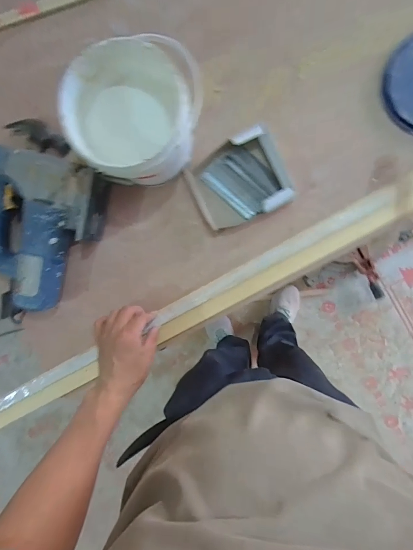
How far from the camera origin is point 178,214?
0.535m

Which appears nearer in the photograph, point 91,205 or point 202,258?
point 91,205

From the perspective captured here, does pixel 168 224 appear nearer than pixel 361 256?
Yes

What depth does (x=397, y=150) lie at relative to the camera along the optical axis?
1.594 ft

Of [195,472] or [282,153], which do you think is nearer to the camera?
[195,472]

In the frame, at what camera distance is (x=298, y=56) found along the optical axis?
0.496 meters

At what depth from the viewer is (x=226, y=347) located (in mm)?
1072

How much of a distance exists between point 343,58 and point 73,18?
446 millimetres

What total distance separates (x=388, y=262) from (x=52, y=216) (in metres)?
1.173

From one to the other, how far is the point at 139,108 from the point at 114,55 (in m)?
0.083

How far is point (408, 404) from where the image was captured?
4.025ft

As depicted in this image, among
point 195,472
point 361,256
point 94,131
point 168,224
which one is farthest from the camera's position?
point 361,256

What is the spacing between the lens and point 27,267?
486mm

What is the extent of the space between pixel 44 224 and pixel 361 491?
506 mm

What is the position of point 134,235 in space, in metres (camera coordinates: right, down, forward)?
(-0.127, -0.069, 0.550)

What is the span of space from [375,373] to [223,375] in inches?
37.17

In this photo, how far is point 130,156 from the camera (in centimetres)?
50.5

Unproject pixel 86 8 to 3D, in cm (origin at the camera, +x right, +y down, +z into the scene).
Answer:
(-19.7, -44.0, 51.5)

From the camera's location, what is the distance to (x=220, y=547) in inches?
7.81

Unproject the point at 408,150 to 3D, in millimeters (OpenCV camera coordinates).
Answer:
(310, -192, 480)

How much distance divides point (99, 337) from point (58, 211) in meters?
0.206

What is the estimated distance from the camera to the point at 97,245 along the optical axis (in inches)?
21.35

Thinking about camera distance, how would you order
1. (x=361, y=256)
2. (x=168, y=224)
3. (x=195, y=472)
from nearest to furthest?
1. (x=195, y=472)
2. (x=168, y=224)
3. (x=361, y=256)
